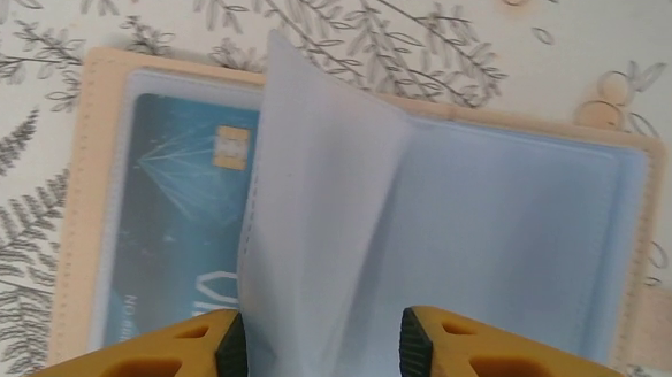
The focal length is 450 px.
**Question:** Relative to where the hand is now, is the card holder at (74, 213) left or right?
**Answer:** left

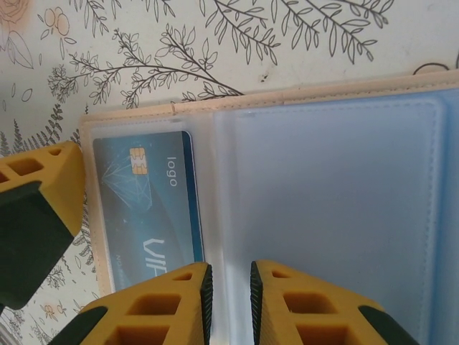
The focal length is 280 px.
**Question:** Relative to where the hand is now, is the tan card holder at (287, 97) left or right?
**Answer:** right

